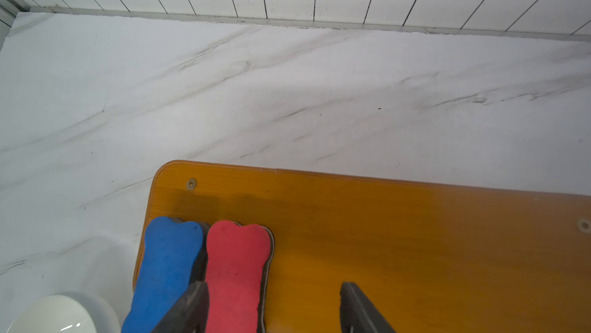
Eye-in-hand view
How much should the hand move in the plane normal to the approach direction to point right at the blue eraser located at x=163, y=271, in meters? Left by 0.066 meters, down by 0.025 meters.
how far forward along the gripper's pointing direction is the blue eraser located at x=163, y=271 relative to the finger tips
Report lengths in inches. 1.3 inches.
